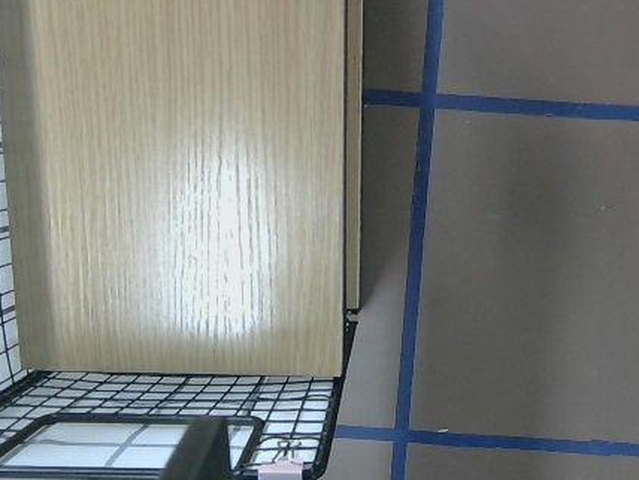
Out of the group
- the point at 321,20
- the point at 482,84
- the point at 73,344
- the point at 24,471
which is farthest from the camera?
the point at 482,84

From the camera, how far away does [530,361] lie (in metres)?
0.47

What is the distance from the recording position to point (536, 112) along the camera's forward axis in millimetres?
459

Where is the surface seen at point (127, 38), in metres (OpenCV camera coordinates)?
(-0.106, -0.112, 0.400)

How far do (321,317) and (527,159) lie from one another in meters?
0.18

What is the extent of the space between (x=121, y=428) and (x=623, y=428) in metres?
0.34

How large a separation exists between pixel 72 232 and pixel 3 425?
0.371 feet

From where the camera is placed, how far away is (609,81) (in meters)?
0.45

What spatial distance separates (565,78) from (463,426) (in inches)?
9.90

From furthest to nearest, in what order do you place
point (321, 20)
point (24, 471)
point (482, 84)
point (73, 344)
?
point (482, 84) > point (73, 344) > point (321, 20) > point (24, 471)

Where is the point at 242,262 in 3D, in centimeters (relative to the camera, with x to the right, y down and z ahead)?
(-4.5, 1.3, 40.9)

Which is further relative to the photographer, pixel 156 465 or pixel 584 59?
pixel 584 59

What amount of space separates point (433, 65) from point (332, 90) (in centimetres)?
9.9

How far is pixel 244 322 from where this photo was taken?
16.31 inches

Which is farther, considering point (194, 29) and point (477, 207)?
point (477, 207)

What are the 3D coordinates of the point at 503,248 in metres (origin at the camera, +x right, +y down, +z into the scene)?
(0.127, 0.006, 0.469)

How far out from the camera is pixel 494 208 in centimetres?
46.7

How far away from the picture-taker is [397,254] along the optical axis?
0.47 metres

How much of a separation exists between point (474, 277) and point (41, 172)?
28.1 cm

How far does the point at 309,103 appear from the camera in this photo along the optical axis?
1.311 feet

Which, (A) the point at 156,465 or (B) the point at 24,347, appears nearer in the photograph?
(A) the point at 156,465

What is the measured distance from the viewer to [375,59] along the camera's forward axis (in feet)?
1.51

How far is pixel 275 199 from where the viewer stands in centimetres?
40.4
